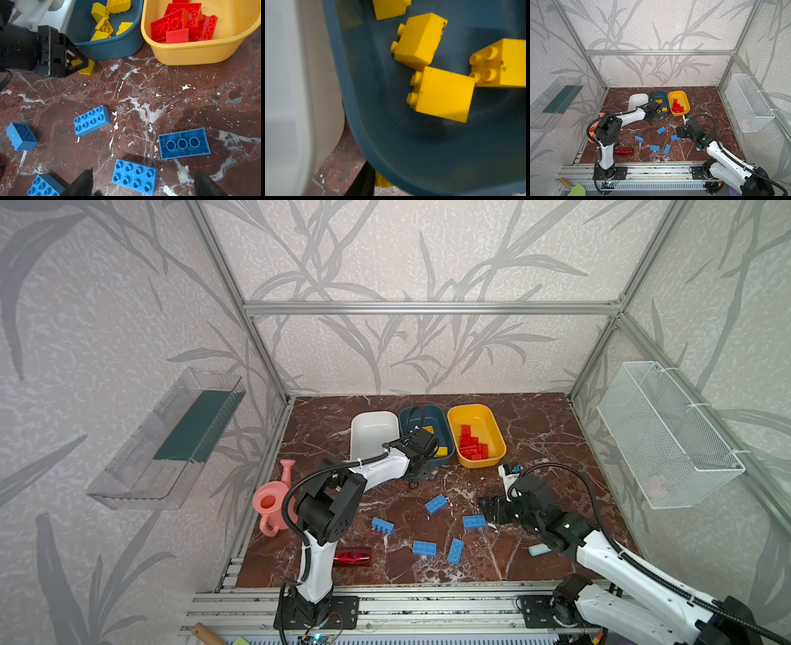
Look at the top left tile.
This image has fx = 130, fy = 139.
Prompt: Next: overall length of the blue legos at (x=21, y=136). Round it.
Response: I'd say 7 cm.

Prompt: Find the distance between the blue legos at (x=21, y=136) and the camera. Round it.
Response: It's roughly 27 cm from the lens.

